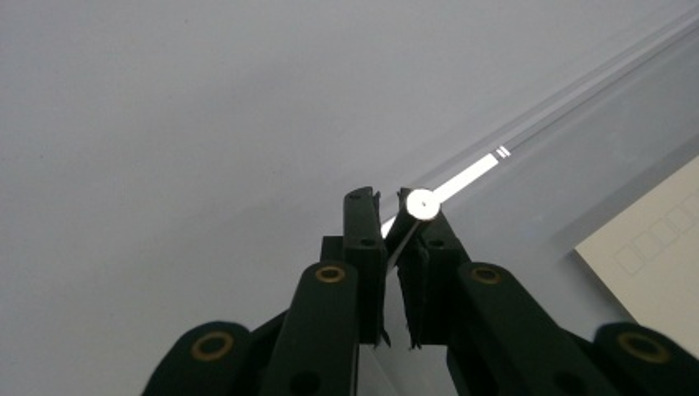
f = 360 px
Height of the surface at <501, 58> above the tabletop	0.000 m
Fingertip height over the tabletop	0.025 m
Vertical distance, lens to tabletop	0.129 m
